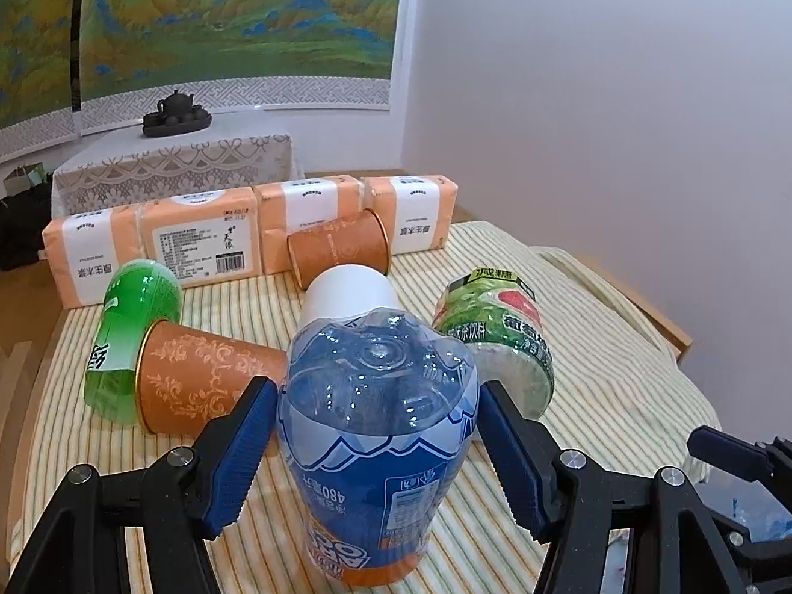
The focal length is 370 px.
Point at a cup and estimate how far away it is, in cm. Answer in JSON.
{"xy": [343, 293], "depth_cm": 23.3}
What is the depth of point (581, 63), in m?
0.80
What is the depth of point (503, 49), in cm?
105.0
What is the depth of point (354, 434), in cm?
8.5
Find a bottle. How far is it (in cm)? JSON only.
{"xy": [380, 396], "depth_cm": 9.2}
